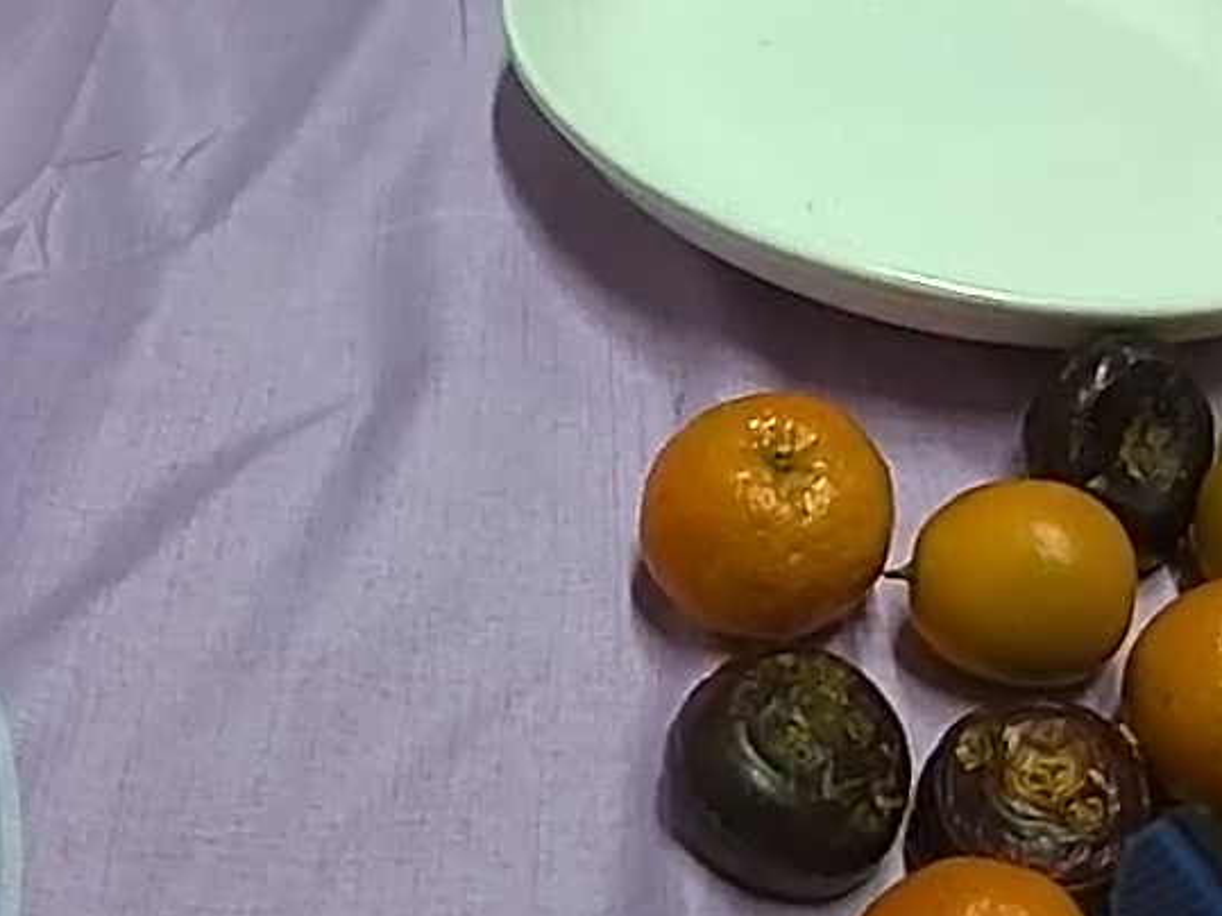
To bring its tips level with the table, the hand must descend 8.4cm.
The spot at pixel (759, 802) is 1.7cm above the table.
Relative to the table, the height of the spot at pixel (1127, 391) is 2.5cm.
